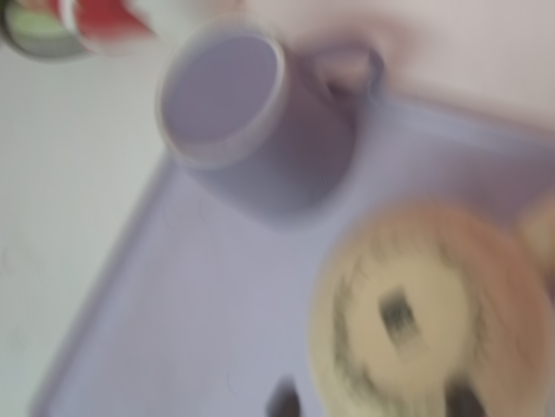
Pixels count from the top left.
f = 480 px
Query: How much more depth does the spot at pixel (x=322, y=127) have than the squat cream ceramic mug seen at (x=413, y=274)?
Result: 8.5 cm
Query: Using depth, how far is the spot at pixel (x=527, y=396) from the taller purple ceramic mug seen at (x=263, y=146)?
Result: 14.5 cm
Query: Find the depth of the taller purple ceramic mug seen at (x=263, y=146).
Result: 23.1 cm
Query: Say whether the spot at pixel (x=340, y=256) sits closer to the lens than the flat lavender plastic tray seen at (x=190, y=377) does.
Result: yes
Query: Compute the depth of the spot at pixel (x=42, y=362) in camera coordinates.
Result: 36.4 cm
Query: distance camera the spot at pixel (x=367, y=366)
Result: 17.1 cm
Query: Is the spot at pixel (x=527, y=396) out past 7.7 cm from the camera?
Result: yes
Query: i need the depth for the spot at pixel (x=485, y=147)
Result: 25.7 cm
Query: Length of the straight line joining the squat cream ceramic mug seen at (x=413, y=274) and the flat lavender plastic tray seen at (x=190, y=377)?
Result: 17.8 cm
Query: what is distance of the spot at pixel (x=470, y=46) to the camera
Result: 28.0 cm
